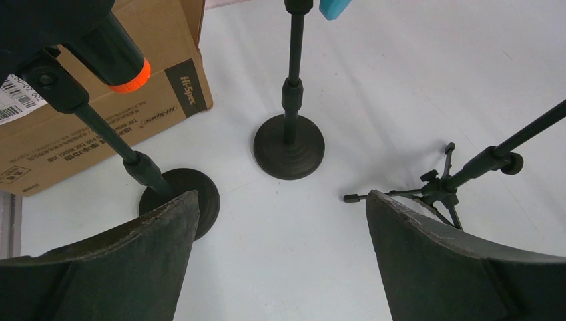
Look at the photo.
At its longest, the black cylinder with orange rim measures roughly 44 mm.
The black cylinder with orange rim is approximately 31 mm in width.
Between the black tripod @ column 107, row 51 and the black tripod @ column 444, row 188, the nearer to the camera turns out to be the black tripod @ column 107, row 51.
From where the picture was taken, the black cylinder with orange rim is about 169 mm away.
